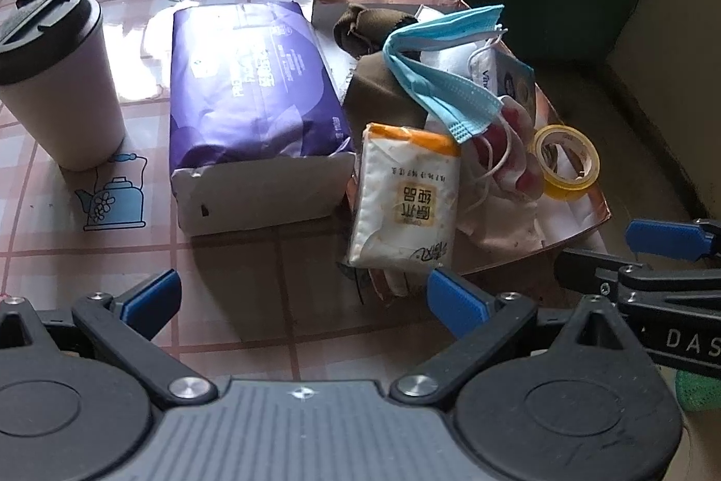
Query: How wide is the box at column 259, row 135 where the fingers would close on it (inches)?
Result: Just about 3.7 in.
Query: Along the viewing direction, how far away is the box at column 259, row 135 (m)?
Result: Estimated at 0.187 m.
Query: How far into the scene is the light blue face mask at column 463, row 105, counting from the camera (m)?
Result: 0.211 m or so.
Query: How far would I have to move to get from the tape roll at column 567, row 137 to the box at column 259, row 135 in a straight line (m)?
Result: Somewhere around 0.238 m.
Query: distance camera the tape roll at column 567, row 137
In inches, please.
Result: I'd estimate 10.0 in.
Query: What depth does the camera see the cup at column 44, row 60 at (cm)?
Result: Looks like 16.1 cm.
